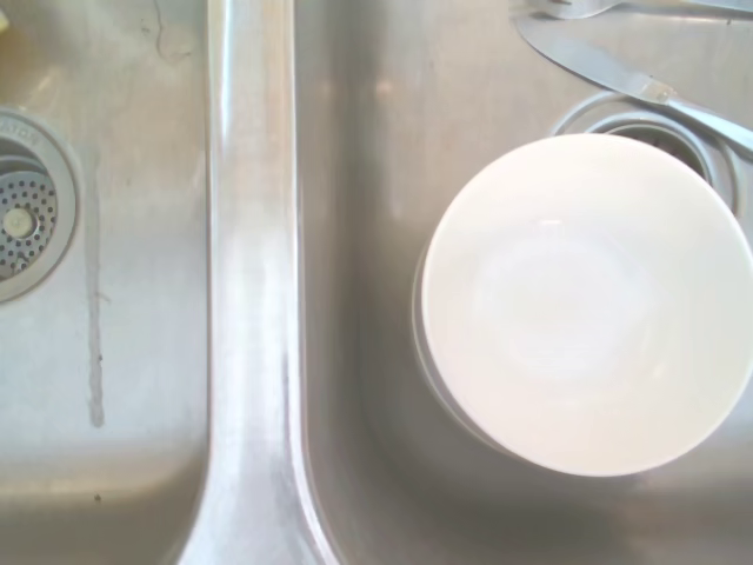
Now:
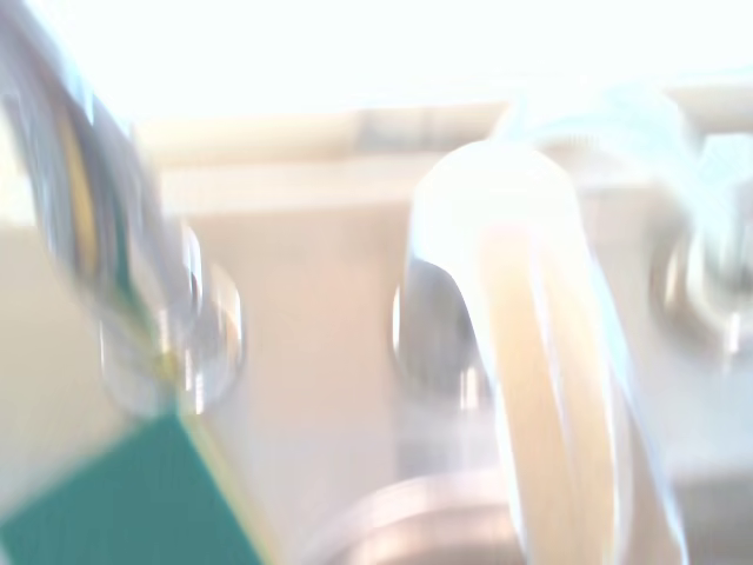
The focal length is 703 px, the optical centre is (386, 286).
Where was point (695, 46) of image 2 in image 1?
out of view
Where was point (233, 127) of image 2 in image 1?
out of view
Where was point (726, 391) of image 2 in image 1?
out of view
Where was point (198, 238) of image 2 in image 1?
out of view
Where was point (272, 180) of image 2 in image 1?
out of view
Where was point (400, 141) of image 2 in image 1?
out of view
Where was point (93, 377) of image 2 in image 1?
out of view
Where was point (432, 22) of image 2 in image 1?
out of view
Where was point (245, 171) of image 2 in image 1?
out of view
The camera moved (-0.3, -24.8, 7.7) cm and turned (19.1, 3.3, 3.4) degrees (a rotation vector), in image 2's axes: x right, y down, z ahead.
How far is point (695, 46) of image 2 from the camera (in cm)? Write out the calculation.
Match in image 1: out of view, so can't triangulate
Depth: about 48.1 cm
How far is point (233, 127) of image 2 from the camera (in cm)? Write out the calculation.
Match in image 1: out of view, so can't triangulate
Depth: about 45.5 cm
